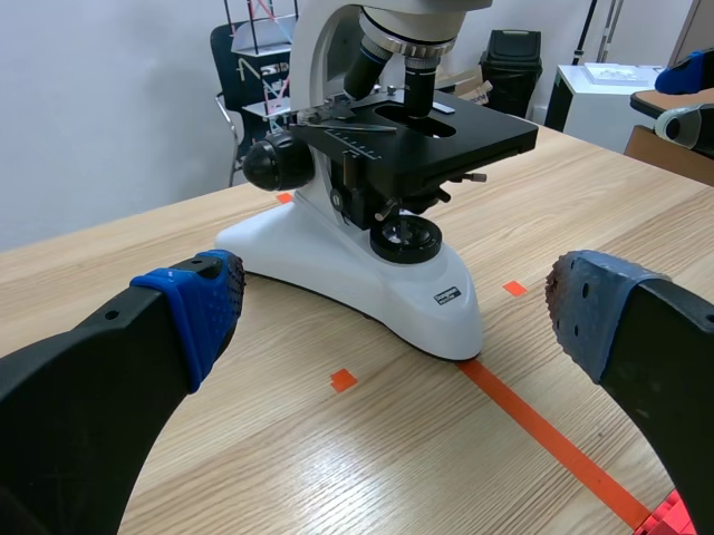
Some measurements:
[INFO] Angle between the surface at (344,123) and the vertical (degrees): 87 degrees
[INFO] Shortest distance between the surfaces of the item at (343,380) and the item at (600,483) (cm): 9.1 cm
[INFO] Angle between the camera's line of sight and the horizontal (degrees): 38 degrees
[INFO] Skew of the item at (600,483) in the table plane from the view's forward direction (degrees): 33 degrees
